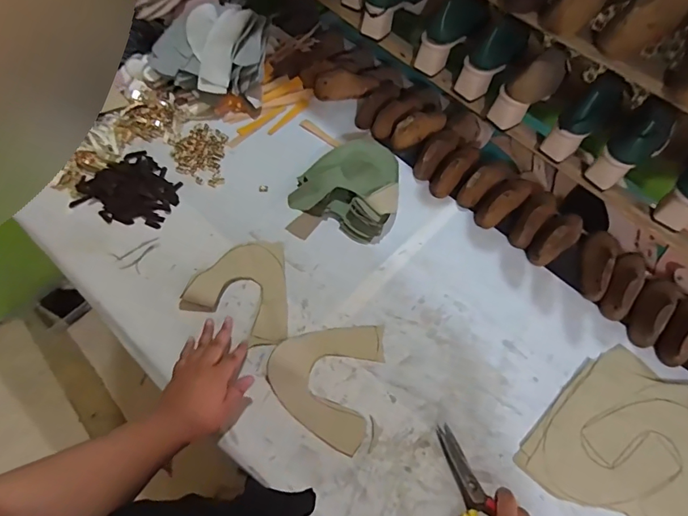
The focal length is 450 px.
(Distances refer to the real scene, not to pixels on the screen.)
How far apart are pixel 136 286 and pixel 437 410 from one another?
50.8 cm

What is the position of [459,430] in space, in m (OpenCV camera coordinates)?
(0.164, 0.245, 0.644)

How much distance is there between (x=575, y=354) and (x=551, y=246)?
176 mm

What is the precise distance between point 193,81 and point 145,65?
0.120 m

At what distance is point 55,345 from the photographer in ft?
4.844

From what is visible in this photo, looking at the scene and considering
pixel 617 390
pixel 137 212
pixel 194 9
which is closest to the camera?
pixel 617 390

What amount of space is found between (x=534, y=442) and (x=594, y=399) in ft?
0.380

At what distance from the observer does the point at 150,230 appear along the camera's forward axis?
0.792 m

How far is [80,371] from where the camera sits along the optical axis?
4.843 ft

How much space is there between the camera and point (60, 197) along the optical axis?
79.5 cm

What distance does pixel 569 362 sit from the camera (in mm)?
696

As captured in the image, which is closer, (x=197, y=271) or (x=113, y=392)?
(x=197, y=271)

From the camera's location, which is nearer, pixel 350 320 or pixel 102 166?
pixel 350 320

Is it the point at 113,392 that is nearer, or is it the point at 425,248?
the point at 425,248

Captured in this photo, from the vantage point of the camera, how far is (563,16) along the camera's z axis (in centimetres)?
59.0

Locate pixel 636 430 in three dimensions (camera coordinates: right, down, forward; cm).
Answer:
(41.5, 24.4, 64.3)

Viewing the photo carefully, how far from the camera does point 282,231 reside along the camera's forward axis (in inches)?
31.36

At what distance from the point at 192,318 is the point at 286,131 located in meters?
0.419

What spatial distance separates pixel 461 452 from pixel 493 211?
0.399 meters

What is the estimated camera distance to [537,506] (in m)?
0.602

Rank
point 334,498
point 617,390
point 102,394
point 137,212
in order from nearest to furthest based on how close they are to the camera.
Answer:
point 334,498, point 617,390, point 137,212, point 102,394

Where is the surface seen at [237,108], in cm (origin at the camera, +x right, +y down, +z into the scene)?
(-21.6, -30.5, 92.5)

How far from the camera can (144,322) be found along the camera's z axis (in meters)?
0.711
